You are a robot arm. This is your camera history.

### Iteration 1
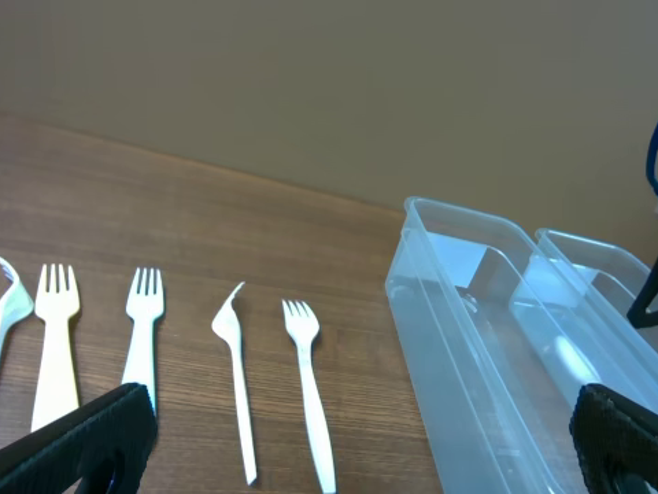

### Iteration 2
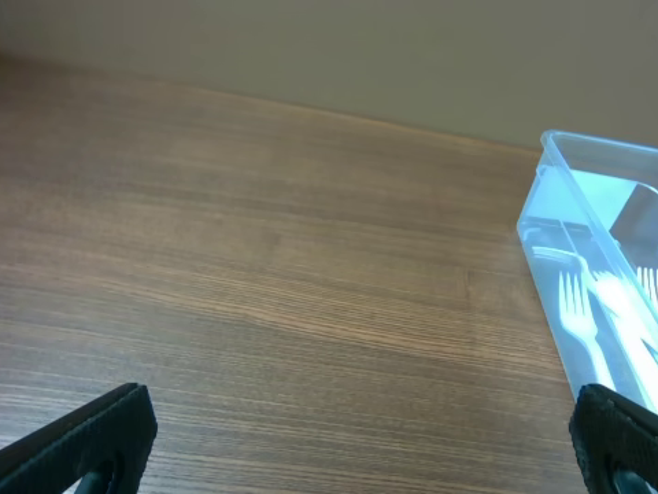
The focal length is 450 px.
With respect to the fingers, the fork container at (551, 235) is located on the right.
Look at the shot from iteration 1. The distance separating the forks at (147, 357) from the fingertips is 25.6 cm.
